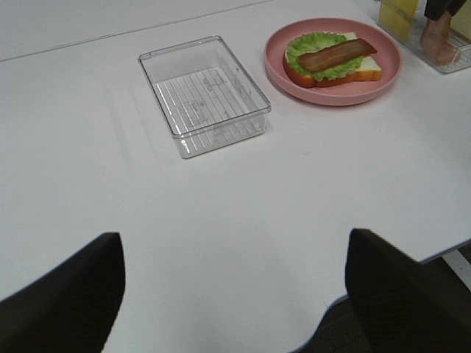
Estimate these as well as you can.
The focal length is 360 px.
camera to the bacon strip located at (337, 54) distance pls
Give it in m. It's 0.557 meters away.
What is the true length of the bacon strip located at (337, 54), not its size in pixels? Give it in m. I'd guess 0.116 meters.
